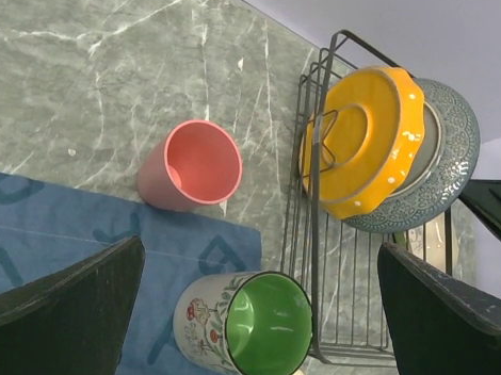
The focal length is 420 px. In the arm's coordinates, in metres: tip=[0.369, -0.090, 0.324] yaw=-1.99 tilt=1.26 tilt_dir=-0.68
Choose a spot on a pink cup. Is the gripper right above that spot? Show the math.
Pink cup: at (190, 170)
Where the gripper would land: (60, 290)
Error right in the image ≈ 0.102 m
Error up in the image ≈ 0.130 m
Image right, in the arm's axes = (cos(yaw), sin(yaw)) = (cos(-1.99), sin(-1.99)) = (-0.407, -0.913)
Image up, in the arm's axes = (-sin(yaw), cos(yaw)) = (0.913, -0.407)
Move = error right × image right + error up × image up = 0.102 × (-0.407, -0.913) + 0.130 × (0.913, -0.407) = (0.077, -0.146) m
Target = tip + move = (0.369, -0.090) + (0.077, -0.146) = (0.446, -0.236) m
Length of the move = √(0.077² + (-0.146)²) = 0.165 m
Lined up (within 0.02 m)? 0.165 ≥ 0.02, so no
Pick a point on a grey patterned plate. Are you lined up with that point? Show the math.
Grey patterned plate: at (443, 165)
Where the gripper would land: (60, 290)
Error right in the image ≈ 0.317 m
Error up in the image ≈ 0.141 m
Image right, in the arm's axes = (cos(yaw), sin(yaw)) = (cos(-1.99), sin(-1.99)) = (-0.407, -0.913)
Image up, in the arm's axes = (-sin(yaw), cos(yaw)) = (0.913, -0.407)
Move = error right × image right + error up × image up = 0.317 × (-0.407, -0.913) + 0.141 × (0.913, -0.407) = (0.000, -0.347) m
Target = tip + move = (0.369, -0.090) + (0.000, -0.347) = (0.369, -0.437) m
Length of the move = √(0.000² + (-0.347)²) = 0.347 m
Lined up (within 0.02 m)? 0.347 ≥ 0.02, so no
